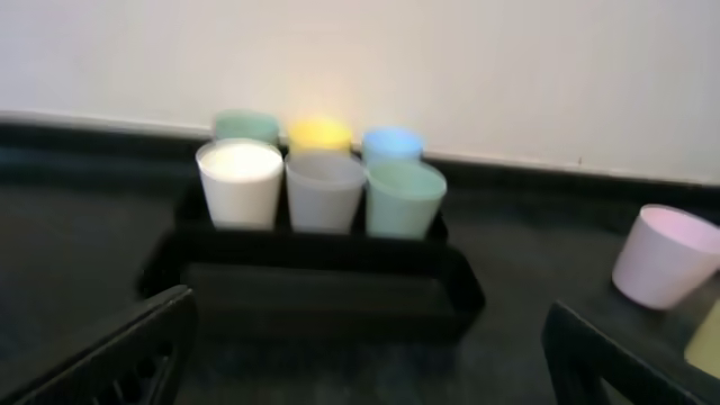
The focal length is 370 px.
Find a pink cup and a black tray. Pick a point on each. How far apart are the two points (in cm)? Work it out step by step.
Pink cup: pixel (669, 253), depth ≈ 33.0 cm
Black tray: pixel (315, 286), depth ≈ 33.0 cm
Difference in the image plane ≈ 32.5 cm
Depth difference = 33.0 − 33.0 = 0.0 cm
Distance = √(difference in the image plane² + depth difference²) = √(32.5² + 0.0²) = 32.5 cm
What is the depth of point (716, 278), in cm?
43.1
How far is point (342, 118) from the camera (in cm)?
46.4
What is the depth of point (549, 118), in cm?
48.6
